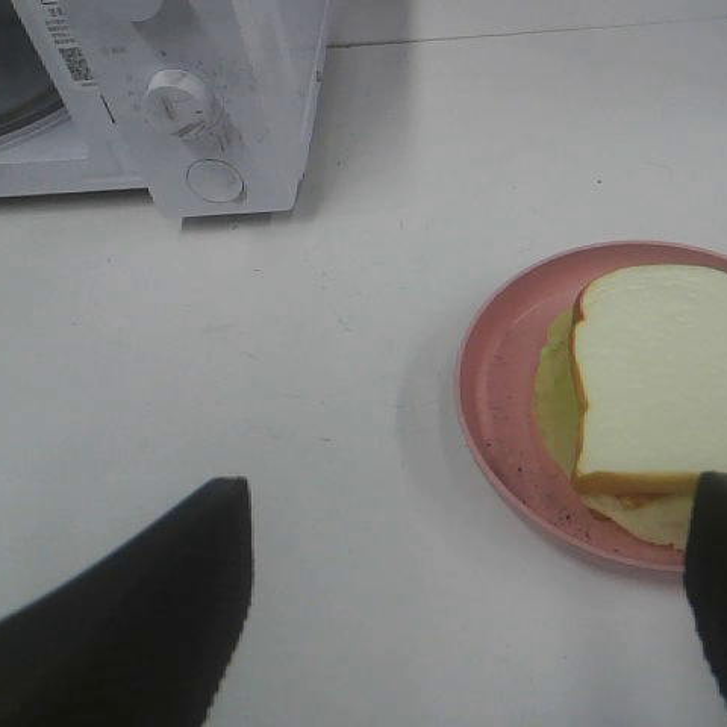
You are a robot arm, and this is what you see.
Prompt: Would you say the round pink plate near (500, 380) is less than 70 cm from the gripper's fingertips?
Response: Yes.

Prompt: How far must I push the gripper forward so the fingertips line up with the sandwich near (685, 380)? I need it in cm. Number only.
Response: 23.4

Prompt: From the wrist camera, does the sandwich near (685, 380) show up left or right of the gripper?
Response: right

